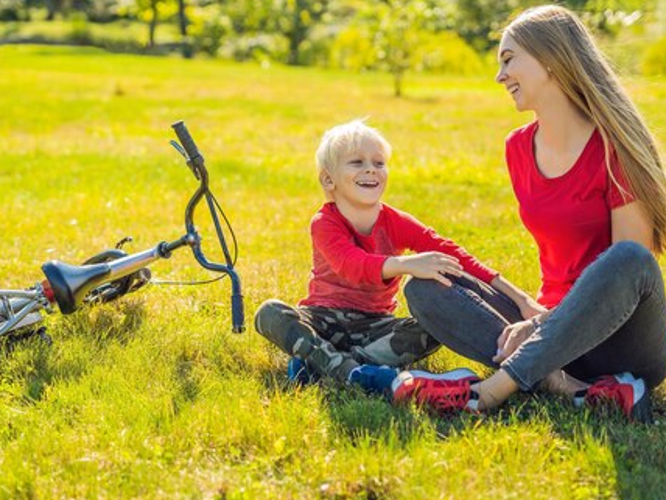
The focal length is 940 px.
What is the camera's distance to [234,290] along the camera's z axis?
4762 millimetres

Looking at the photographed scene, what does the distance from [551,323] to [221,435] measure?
4.67ft

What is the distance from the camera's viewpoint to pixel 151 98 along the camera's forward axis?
22100mm

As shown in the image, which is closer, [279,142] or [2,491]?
[2,491]

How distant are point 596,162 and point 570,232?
0.35m

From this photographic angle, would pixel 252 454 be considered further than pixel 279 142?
No

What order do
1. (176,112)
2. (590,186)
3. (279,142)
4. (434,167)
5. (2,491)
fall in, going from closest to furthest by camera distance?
(2,491), (590,186), (434,167), (279,142), (176,112)

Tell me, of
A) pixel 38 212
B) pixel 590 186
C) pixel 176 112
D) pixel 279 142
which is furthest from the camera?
pixel 176 112

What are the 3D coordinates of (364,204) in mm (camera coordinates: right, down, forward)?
(163, -232, 4837)

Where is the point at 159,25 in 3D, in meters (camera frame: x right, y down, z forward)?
(-10.75, -13.89, 57.77)

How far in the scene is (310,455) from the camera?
3648mm

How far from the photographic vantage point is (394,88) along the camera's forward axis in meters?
27.3

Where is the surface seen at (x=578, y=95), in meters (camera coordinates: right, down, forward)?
(1.12, -0.71, 4.35)

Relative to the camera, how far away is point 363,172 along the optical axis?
4707 millimetres

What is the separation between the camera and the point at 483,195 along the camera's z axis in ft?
34.2

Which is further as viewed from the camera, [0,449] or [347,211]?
[347,211]

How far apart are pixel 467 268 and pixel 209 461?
1.84 m

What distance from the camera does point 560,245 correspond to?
4.52 metres

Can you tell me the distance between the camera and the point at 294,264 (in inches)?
286

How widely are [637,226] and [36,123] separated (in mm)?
14729

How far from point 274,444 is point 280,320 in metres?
1.05

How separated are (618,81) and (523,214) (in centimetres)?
76

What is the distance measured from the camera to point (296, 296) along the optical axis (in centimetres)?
628
